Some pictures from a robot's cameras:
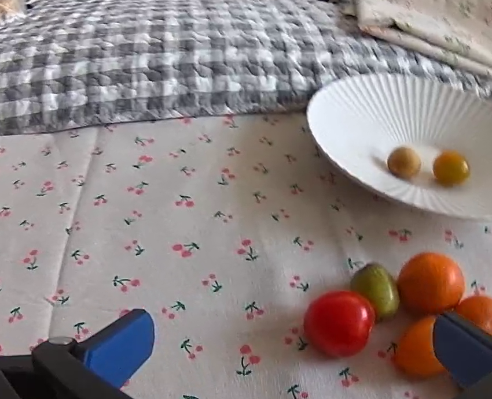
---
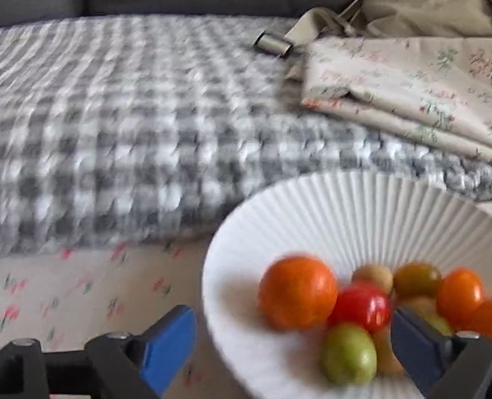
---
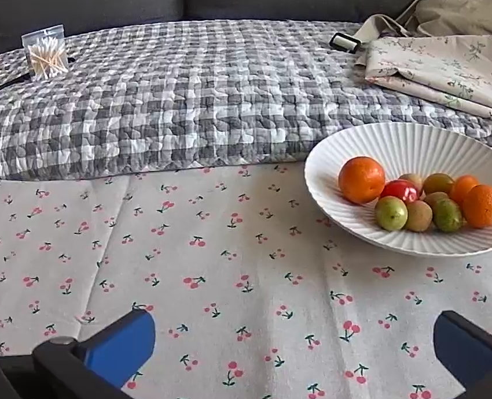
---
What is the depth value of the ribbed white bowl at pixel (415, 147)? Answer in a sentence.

The camera sees the ribbed white bowl at pixel (415, 147) at a depth of 17 in.

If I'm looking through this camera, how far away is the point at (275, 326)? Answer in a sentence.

The estimated depth of the point at (275, 326) from the camera is 12 in.

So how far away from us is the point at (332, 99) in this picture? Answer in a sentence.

The camera is separated from the point at (332, 99) by 20 in.

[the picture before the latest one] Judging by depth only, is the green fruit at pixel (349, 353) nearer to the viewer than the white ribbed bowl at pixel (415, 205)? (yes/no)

Yes

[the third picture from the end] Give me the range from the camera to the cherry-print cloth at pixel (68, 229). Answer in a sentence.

Relative to the camera, the cherry-print cloth at pixel (68, 229) sits at a depth of 12 in.

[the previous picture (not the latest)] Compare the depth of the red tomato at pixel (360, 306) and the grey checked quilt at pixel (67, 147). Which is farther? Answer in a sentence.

As for the red tomato at pixel (360, 306) and the grey checked quilt at pixel (67, 147), the farther away is the grey checked quilt.

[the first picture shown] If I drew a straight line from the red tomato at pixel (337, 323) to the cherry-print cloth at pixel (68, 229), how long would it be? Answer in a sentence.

The distance from the red tomato at pixel (337, 323) to the cherry-print cloth at pixel (68, 229) is 8 in.

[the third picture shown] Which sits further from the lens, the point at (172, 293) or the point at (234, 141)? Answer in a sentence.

Comparing the point at (234, 141) with the point at (172, 293), the object at greater depth is the point at (234, 141).

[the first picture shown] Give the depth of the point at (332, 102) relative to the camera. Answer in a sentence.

Along the camera's viewing axis, the point at (332, 102) is 15 in out.

